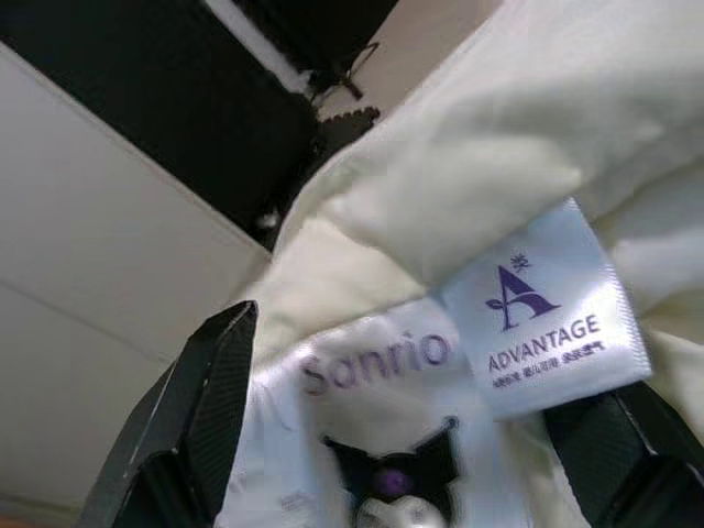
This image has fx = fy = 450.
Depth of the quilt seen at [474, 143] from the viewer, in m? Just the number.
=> 0.091
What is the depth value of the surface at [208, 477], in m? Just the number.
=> 0.077
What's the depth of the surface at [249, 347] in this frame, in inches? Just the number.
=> 4.2
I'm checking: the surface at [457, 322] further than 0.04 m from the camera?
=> yes
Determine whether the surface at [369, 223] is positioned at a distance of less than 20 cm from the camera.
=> yes
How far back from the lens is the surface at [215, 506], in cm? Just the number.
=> 8.0
